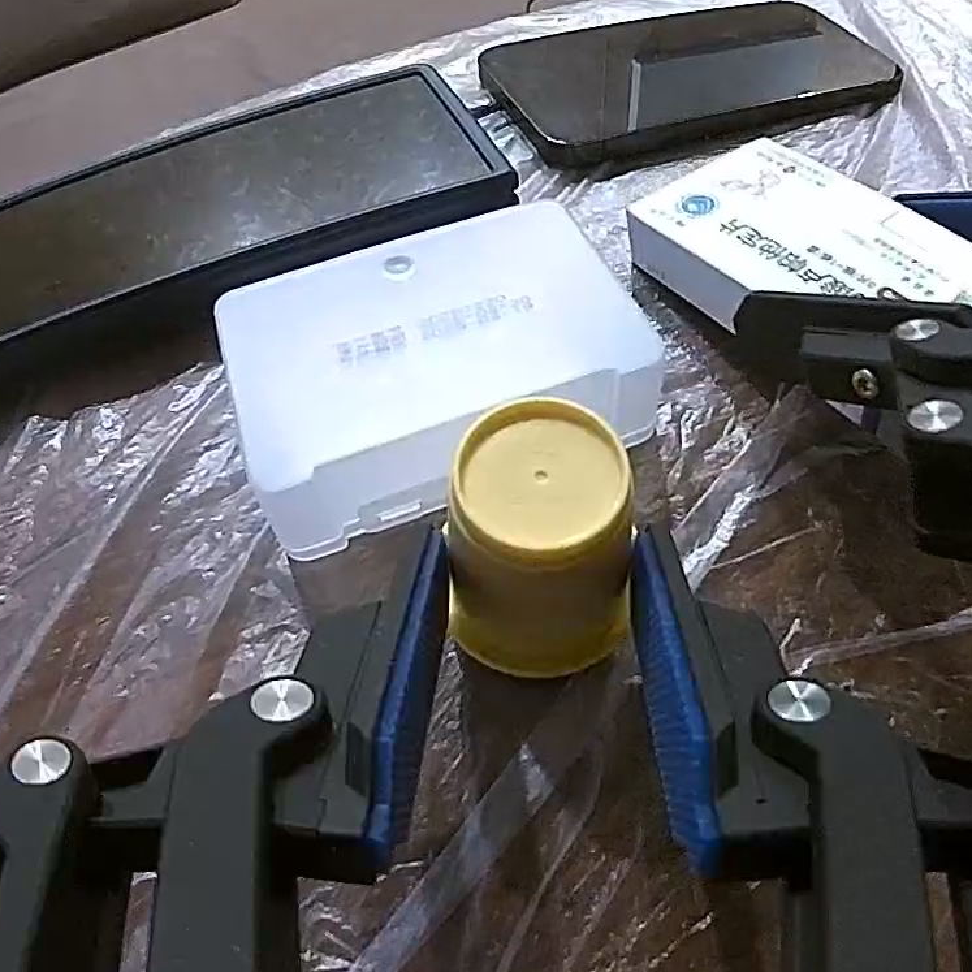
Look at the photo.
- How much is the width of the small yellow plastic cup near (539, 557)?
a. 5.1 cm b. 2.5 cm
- b
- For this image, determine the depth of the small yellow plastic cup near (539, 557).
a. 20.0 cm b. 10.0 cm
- b
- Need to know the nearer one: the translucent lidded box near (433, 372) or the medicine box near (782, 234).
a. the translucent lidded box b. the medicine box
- a
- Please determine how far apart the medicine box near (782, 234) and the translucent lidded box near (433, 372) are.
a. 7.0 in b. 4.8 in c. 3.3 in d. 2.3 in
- c
